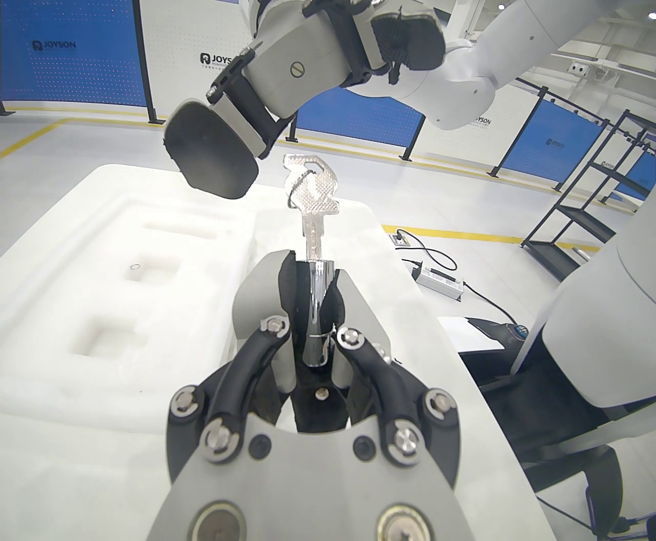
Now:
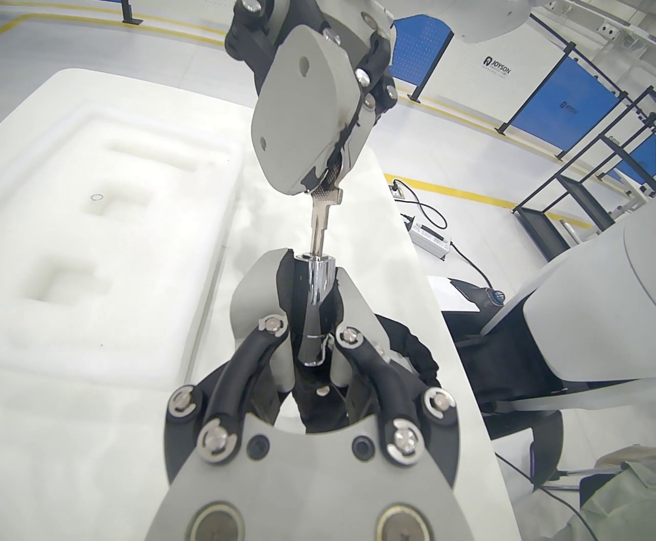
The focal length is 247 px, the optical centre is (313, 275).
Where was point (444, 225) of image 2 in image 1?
[453, 267]
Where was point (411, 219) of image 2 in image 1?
[419, 264]
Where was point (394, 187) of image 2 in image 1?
[399, 237]
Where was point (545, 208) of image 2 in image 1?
[553, 238]
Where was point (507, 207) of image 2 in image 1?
[515, 242]
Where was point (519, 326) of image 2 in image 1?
[546, 358]
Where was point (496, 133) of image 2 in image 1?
[489, 177]
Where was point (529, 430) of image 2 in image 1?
[581, 474]
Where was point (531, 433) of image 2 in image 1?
[584, 476]
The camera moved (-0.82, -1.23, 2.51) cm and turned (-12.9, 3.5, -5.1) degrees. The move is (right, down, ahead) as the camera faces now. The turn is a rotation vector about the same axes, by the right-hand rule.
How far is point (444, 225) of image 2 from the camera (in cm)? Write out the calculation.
Same point in image 1: (453, 267)
Lens distortion: small
Without the rotation = (453, 267) rotated by (12.9, -3.5, 5.1) degrees = (440, 223)
Disparity in x = 440 - 444 = -4 px, too small to triangulate
Depth ~ 156.1 cm
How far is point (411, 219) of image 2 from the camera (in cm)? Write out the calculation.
Same point in image 1: (419, 264)
Lens distortion: small
Without the rotation = (419, 264) rotated by (12.9, -3.5, 5.1) degrees = (408, 217)
Disparity in x = 408 - 411 = -3 px, too small to triangulate
Depth ~ 138.4 cm
